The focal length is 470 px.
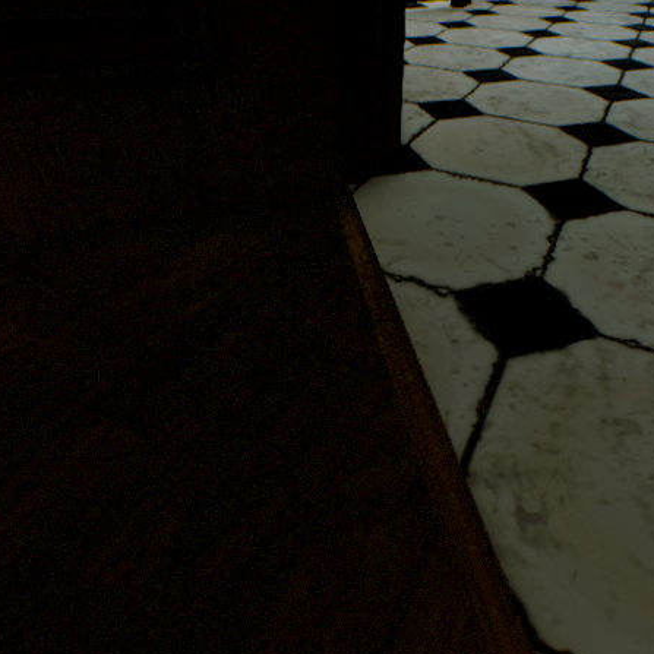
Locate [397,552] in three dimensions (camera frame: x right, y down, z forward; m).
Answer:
(0.07, 0.21, 0.42)

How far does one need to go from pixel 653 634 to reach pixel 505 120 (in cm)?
125

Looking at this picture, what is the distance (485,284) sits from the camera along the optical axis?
710 millimetres

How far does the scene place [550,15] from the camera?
246 cm

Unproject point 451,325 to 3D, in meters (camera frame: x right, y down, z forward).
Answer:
(0.18, 0.00, 0.64)

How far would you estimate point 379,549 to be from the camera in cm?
42

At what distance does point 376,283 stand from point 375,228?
174 millimetres

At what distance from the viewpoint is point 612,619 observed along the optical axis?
0.36 metres

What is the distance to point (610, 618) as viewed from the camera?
36cm

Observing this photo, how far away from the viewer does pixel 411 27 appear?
225 centimetres

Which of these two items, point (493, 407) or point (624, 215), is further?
point (624, 215)

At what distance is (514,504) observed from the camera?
0.44m

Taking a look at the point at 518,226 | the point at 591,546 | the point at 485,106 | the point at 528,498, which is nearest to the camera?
the point at 591,546

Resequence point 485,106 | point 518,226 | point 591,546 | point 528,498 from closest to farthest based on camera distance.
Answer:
point 591,546 → point 528,498 → point 518,226 → point 485,106

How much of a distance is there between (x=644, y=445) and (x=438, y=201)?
60cm

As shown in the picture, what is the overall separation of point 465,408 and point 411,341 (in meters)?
0.13

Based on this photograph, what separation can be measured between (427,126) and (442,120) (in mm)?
65

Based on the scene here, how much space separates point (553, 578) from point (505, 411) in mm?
185

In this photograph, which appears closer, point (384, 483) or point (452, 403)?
point (384, 483)

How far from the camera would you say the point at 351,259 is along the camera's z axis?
2.57ft

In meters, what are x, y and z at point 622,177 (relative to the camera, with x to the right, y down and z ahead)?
(0.66, -0.33, 0.96)

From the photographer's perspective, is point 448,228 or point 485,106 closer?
point 448,228

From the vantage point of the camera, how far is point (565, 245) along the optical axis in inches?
30.7
